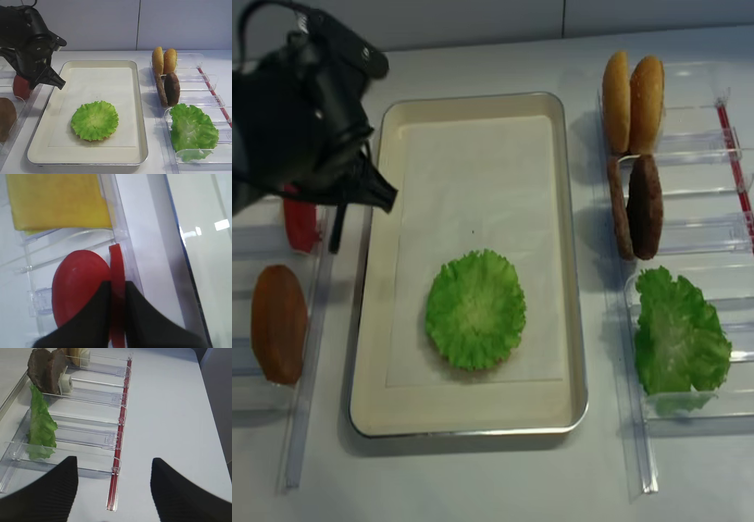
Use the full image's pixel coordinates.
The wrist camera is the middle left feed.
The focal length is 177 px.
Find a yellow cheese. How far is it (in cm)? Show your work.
Pixel: (54, 199)
Endpoints: (10, 205), (104, 198)
Span in pixels = sqrt((104 - 10)^2 + (205 - 198)^2) = 94 px
True span: about 8.0 cm
Distance from the camera = focal length * true span / span in pixels = 177 * 8.0 / 94 = 15.1 cm
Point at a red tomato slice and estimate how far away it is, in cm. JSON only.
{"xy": [116, 261], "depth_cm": 10.8}
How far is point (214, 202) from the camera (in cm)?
14.4
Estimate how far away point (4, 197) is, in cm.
30.4
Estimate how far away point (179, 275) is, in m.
0.16
